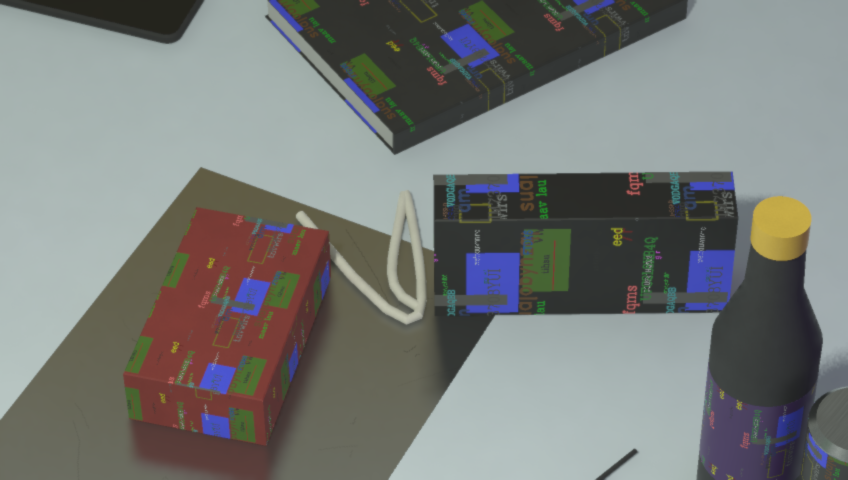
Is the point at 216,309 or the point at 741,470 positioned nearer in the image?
the point at 741,470

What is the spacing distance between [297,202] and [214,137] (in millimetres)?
82

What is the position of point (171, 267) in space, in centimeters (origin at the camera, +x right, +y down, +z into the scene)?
(-15.2, 1.7, 163.4)

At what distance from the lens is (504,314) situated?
1.66m

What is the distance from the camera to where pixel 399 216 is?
67.39 inches

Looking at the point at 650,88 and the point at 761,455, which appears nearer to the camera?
the point at 761,455

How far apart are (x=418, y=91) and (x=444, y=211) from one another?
186 mm

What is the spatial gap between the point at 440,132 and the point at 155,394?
0.30 meters

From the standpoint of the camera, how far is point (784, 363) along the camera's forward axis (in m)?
1.44

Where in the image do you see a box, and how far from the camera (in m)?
(583, 243), 1.615 m

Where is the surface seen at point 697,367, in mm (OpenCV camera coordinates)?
(165, 77, 1631)

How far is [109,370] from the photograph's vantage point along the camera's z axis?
1.63 metres

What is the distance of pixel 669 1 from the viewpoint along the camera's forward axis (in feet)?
6.01

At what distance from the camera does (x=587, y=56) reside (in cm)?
181.1

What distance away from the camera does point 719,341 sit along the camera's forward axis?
1.45 metres

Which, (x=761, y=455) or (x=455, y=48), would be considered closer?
(x=761, y=455)

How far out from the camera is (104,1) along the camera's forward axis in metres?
1.85

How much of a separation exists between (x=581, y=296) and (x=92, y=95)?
374mm
